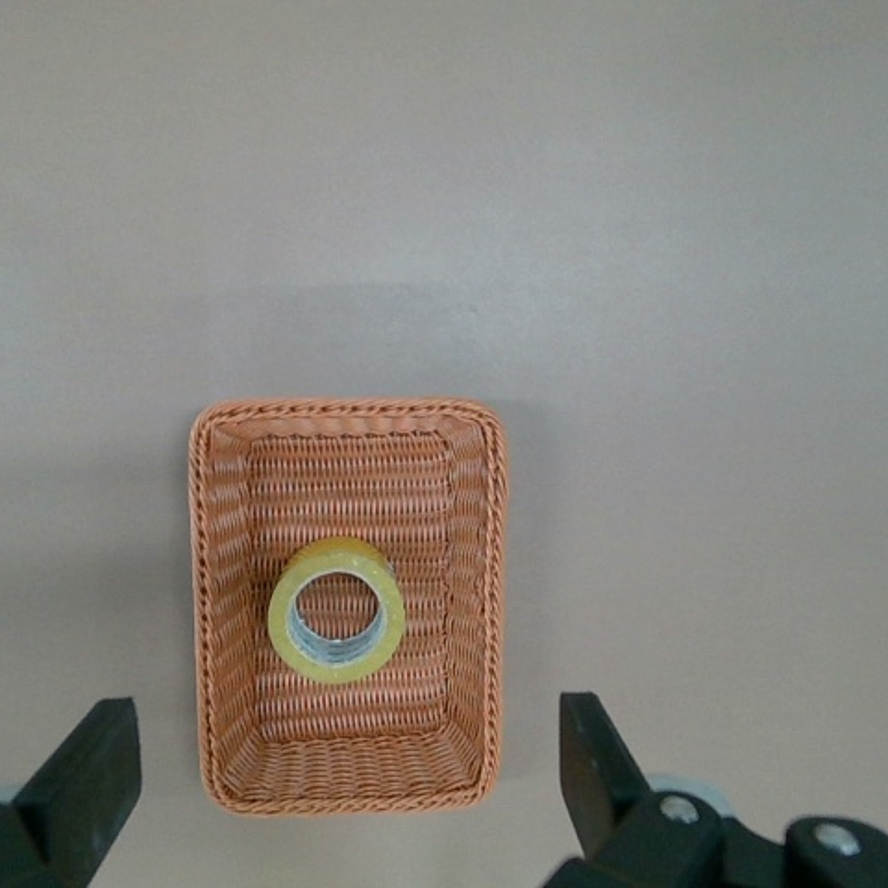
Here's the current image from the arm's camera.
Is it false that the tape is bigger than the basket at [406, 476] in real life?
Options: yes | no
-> yes
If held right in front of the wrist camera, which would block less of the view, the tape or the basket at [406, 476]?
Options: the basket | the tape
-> the tape
